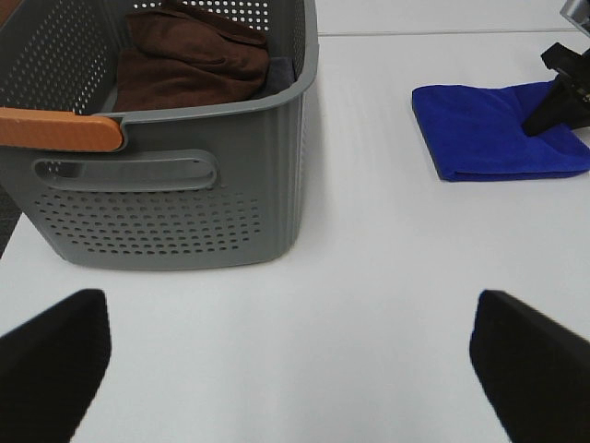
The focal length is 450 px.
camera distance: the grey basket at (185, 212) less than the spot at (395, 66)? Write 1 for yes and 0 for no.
1

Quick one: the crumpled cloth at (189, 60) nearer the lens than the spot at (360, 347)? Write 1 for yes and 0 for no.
0

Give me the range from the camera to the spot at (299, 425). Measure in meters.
0.315 meters

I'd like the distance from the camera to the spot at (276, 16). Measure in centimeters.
52.5 centimeters

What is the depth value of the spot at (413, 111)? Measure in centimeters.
51.9 centimeters

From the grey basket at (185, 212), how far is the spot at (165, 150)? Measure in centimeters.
6.2 centimeters

